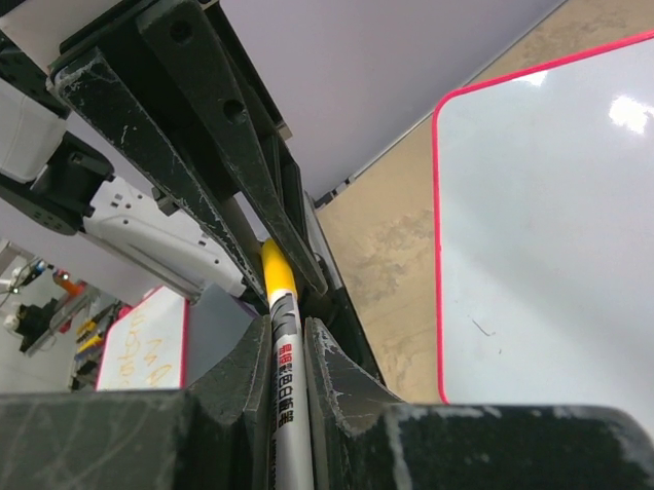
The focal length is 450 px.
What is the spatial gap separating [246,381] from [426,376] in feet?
1.424

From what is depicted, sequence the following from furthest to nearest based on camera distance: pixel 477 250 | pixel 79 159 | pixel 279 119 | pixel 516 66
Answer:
pixel 516 66, pixel 79 159, pixel 477 250, pixel 279 119

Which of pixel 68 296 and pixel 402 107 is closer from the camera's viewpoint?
pixel 402 107

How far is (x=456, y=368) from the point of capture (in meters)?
0.417

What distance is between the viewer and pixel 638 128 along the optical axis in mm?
311

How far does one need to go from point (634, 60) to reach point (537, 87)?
0.063 m

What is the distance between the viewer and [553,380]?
0.356m

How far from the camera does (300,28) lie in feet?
2.176

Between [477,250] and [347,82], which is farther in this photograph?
[347,82]

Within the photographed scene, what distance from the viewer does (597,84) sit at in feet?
1.073

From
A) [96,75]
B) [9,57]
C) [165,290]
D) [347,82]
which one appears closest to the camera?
[96,75]

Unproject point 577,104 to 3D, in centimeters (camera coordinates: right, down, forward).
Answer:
(18.2, -10.3, 33.8)

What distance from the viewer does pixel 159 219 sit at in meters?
0.501

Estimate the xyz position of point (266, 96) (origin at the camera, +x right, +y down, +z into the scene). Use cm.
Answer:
(-3.0, -7.2, 21.6)

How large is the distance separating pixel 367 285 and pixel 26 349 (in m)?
1.488

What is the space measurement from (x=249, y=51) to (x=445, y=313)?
19.12 inches

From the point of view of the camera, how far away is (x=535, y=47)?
65.9cm

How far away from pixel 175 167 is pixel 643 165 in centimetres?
30.4

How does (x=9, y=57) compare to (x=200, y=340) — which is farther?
(x=200, y=340)

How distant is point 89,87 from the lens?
5.99 inches

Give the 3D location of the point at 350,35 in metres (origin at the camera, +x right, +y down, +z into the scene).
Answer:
(0.034, -0.320, 0.688)

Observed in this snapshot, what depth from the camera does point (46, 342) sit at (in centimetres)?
153.9

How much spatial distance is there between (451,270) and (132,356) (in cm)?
74.0
